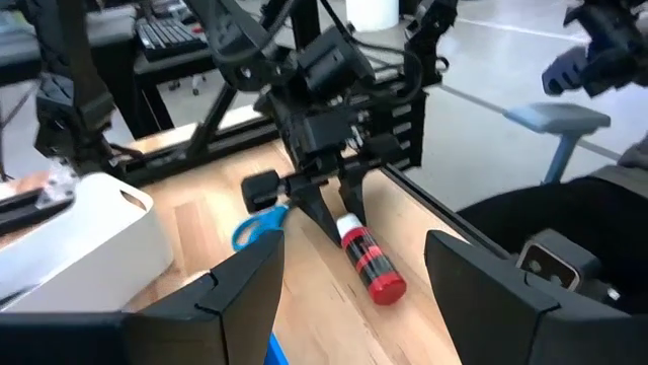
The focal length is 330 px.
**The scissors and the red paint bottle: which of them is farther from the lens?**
scissors

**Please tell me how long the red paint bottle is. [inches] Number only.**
4.0

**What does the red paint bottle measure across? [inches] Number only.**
1.1

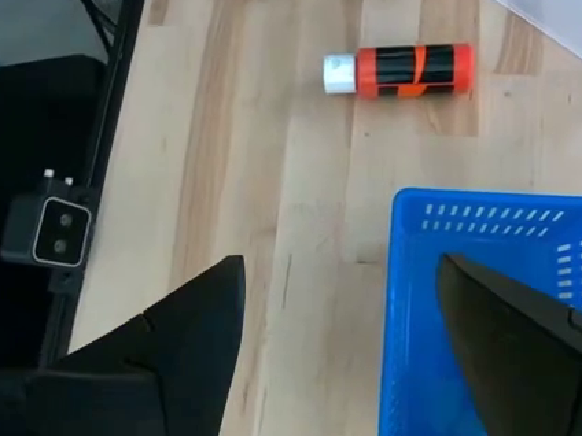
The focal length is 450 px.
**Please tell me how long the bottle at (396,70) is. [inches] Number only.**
3.9

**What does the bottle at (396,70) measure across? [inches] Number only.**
1.3

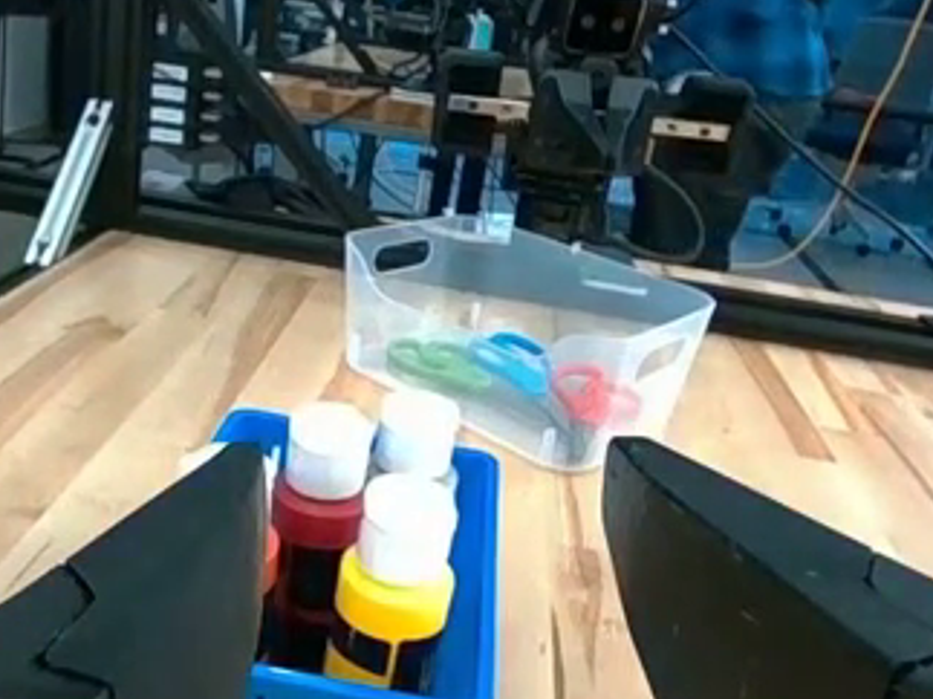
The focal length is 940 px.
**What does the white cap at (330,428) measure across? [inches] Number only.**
1.0

